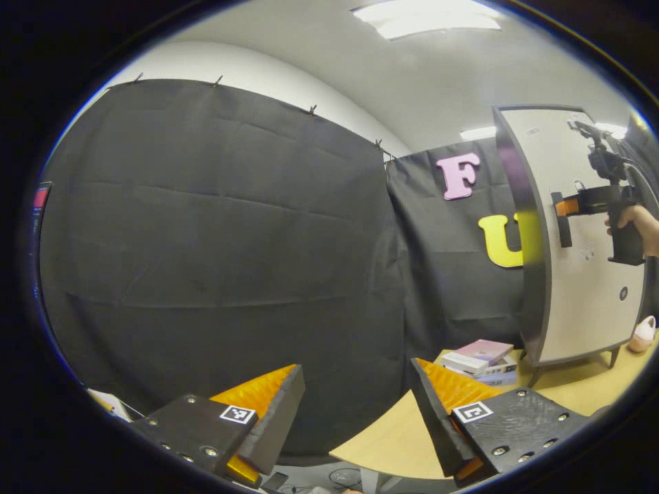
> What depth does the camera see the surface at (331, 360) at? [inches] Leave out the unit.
32.7
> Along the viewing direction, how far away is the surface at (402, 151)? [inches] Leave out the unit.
112.4
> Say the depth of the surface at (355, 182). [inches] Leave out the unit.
47.5
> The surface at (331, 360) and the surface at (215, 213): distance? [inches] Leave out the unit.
31.5
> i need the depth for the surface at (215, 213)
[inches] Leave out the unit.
25.8
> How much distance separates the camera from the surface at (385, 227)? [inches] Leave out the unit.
51.4
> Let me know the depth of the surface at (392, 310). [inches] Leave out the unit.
44.3
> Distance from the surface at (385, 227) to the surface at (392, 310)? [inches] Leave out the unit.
22.3
